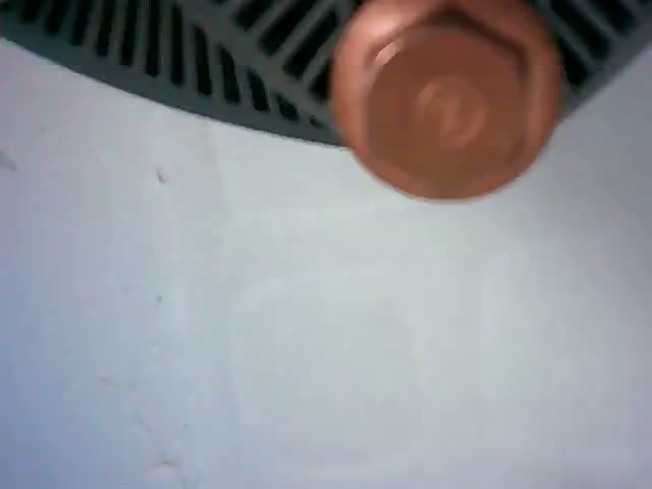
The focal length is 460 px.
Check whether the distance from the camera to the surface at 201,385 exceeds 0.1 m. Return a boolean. true
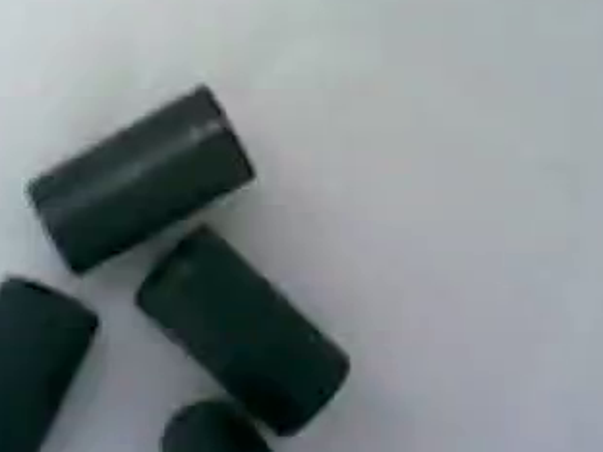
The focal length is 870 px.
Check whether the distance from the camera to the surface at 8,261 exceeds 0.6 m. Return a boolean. false
